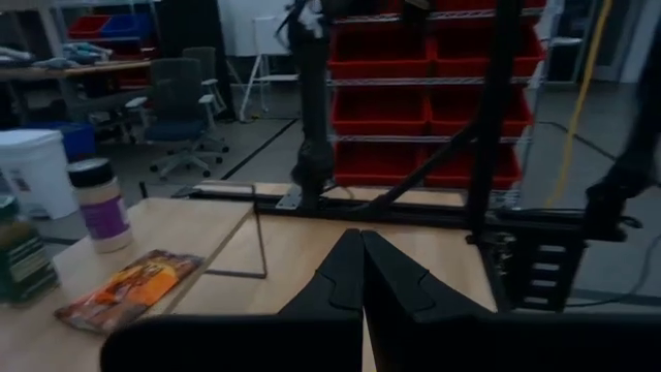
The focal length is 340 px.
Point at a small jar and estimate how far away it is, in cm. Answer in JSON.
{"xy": [90, 172], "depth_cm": 37.7}
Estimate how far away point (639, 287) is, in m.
1.61
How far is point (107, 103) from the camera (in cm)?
313.2
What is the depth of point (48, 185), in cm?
237.5
